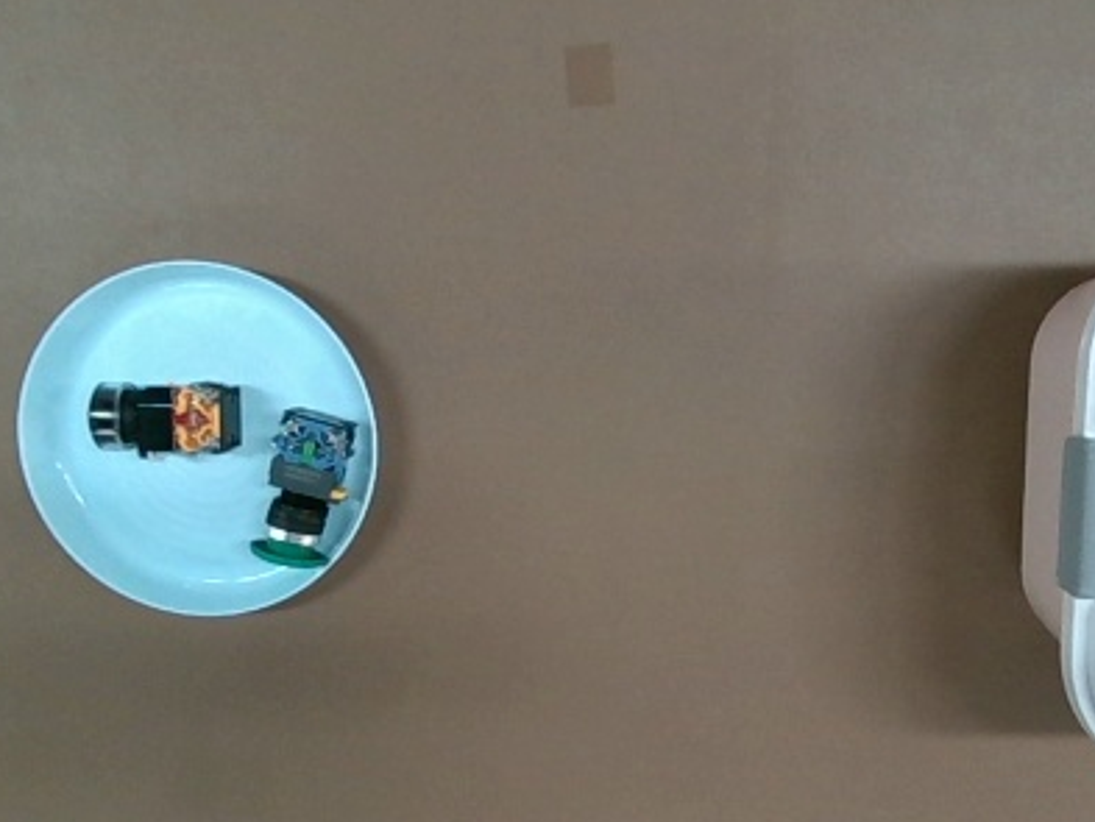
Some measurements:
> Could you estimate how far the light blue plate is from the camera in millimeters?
580 mm
